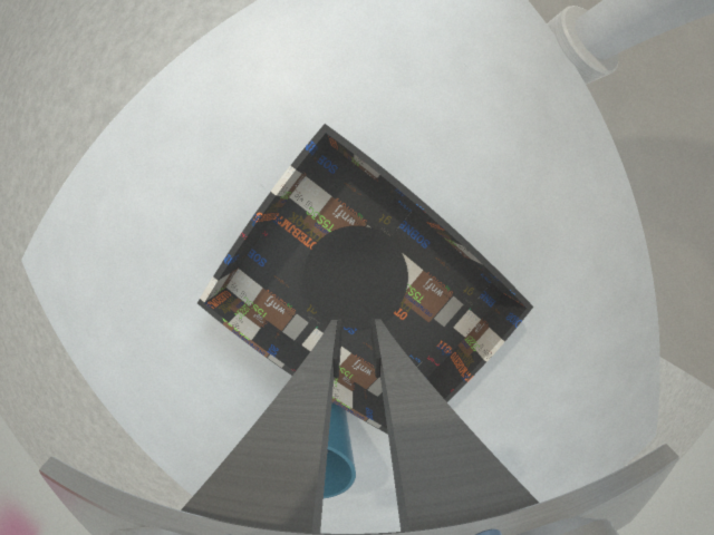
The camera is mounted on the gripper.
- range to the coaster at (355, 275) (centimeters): 25.8
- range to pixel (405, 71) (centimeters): 23.0
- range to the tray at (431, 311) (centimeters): 26.9
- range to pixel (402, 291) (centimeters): 26.1
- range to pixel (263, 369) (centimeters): 28.2
